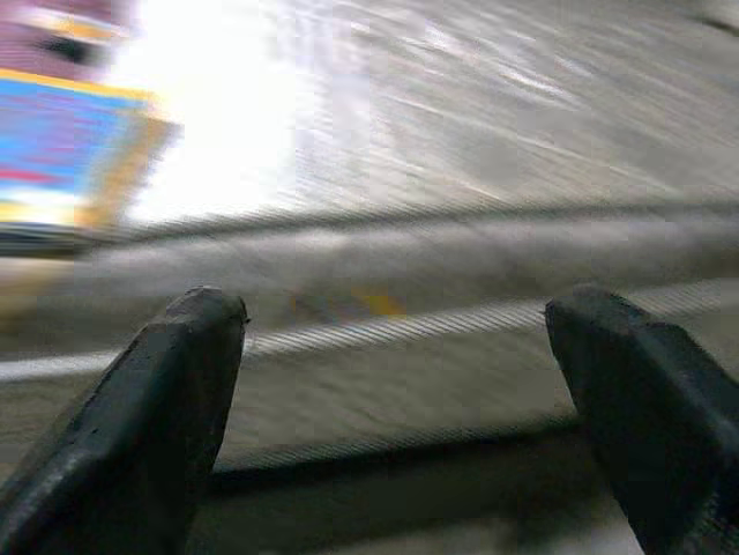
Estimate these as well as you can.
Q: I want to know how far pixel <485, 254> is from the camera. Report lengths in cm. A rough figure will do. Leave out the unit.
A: 27
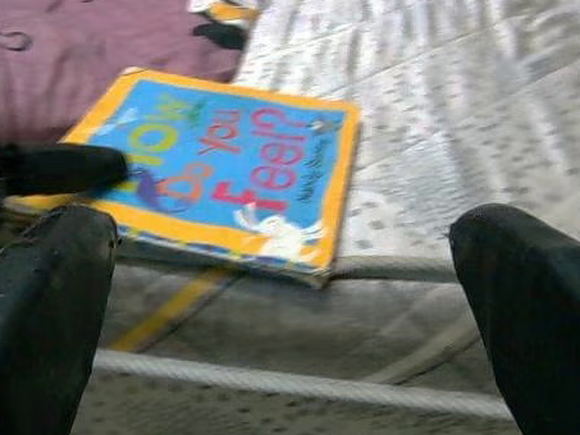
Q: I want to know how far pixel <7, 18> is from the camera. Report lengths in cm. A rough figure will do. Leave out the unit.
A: 40
